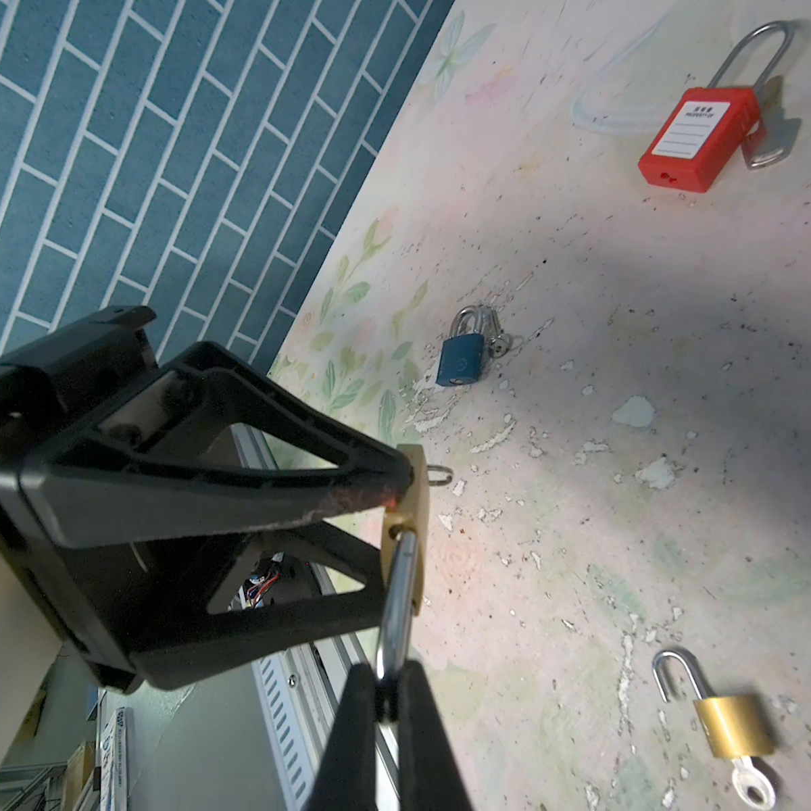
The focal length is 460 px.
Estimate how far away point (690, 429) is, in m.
0.234
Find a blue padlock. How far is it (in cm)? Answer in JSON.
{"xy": [466, 350], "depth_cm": 35.3}
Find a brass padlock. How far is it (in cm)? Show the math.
Position in the image: (736, 730)
Opposite edges: (706, 737), (755, 698)
Apparent size = √((755 - 706)² + (737 - 698)²) = 63 px
Real size ≈ 2.5 cm
Depth = focal length · real size / apparent size = 460 · 2.5 / 63 = 18.3 cm
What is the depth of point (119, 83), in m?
0.508
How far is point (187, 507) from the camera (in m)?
0.101
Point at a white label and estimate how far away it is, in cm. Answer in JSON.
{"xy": [696, 119], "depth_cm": 25.8}
